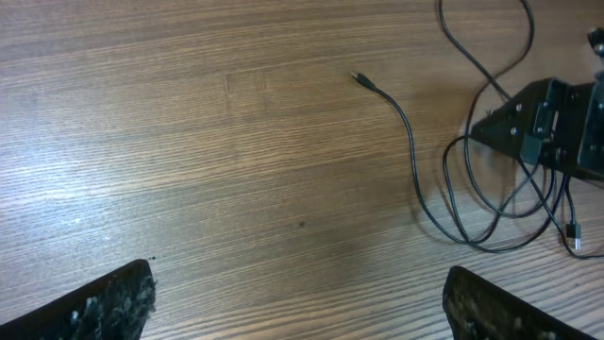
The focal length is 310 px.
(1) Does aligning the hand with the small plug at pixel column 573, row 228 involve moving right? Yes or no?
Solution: yes
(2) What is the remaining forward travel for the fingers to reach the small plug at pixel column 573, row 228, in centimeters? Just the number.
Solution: 21.9
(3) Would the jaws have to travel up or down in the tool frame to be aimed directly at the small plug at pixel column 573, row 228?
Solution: down
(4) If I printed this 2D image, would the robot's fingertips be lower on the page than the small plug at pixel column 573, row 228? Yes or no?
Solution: yes
